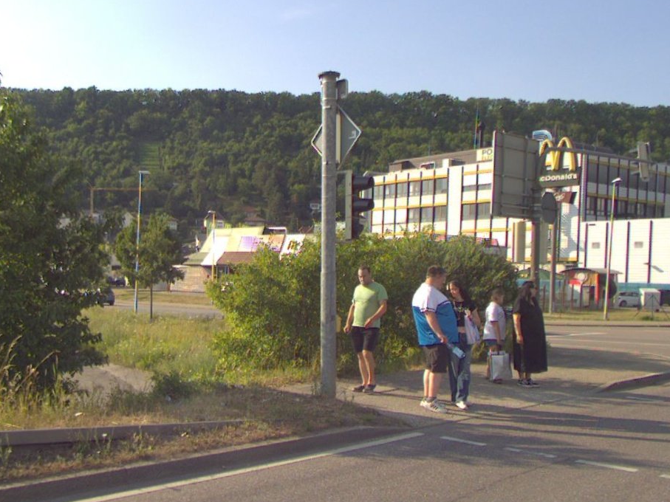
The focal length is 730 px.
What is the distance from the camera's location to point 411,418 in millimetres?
8631

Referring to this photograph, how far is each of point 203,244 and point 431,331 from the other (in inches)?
2713

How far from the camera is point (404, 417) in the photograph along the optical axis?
853cm

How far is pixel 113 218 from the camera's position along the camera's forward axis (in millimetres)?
9851

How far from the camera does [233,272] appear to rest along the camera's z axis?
13122mm

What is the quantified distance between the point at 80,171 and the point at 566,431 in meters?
6.72

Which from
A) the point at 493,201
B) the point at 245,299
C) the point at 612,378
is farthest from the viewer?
the point at 493,201

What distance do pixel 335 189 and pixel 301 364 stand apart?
361 centimetres

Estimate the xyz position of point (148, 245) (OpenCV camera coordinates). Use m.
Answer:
(-8.99, -0.31, 34.55)

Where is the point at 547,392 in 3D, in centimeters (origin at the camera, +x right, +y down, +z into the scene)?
(308, 205, 1168)

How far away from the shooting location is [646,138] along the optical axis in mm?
28123

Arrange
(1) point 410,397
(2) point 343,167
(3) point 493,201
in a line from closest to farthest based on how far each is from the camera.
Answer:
(2) point 343,167, (1) point 410,397, (3) point 493,201

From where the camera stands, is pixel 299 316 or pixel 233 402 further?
pixel 299 316

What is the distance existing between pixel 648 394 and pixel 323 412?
6366 millimetres

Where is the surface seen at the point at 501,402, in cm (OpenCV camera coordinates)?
(220, 199, 1043)

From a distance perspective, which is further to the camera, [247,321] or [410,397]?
[247,321]

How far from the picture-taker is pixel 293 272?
12.1 metres

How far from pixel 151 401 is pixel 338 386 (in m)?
3.35

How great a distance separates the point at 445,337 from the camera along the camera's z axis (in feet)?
32.0

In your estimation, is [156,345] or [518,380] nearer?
[518,380]

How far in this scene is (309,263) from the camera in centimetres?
1222

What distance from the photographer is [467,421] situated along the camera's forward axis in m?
9.05

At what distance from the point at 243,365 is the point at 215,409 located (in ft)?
15.8
